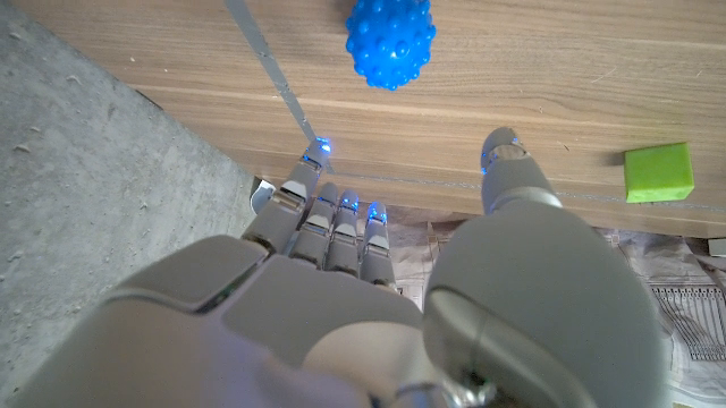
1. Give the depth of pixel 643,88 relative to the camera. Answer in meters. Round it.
0.24 meters from the camera.
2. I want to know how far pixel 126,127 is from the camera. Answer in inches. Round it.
The camera is 14 inches from pixel 126,127.
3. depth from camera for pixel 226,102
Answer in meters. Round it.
0.34 meters, roughly.
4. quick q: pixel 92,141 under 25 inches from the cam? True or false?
true
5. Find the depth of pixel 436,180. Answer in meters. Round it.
0.54 meters, roughly.
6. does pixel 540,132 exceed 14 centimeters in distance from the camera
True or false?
true
